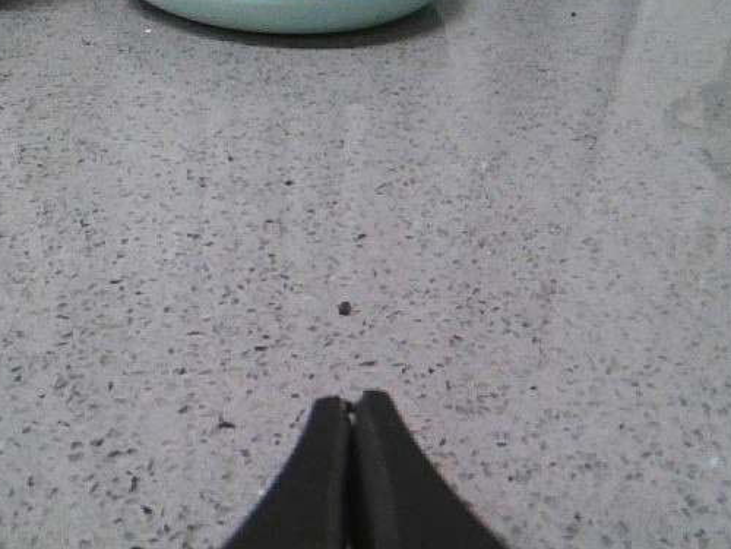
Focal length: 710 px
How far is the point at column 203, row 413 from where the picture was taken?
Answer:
around 168 millimeters
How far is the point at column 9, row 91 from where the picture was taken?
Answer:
around 291 millimeters
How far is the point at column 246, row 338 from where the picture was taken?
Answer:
around 188 millimeters
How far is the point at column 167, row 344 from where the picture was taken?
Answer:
around 185 millimeters
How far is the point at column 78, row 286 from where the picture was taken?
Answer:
around 200 millimeters
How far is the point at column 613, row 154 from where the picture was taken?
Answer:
around 279 millimeters
